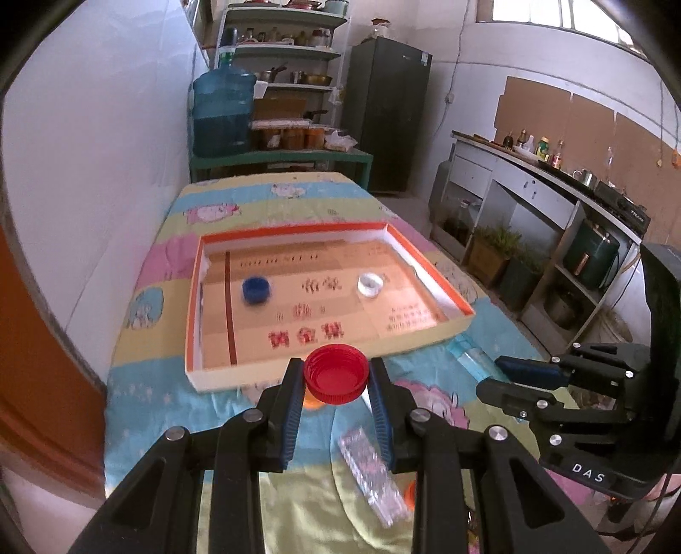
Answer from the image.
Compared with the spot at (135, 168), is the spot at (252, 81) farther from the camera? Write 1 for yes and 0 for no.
1
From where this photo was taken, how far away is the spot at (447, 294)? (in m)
0.311 metres
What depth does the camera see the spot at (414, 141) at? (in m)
1.994 metres
